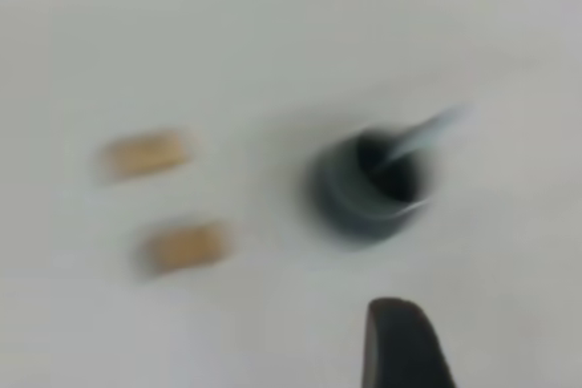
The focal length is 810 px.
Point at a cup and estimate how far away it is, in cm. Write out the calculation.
Position in the image: (367, 192)
Edges: (333, 145), (409, 221)
Size in pixels = sqrt((409 - 333)^2 + (221 - 145)^2) = 107 px
Physical size: about 8.9 cm
Depth = focal length * physical size / size in pixels = 810 * 8.9 / 107 = 67.4 cm
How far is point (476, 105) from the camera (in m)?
0.770
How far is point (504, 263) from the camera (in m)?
0.714
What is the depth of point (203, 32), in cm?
74.6
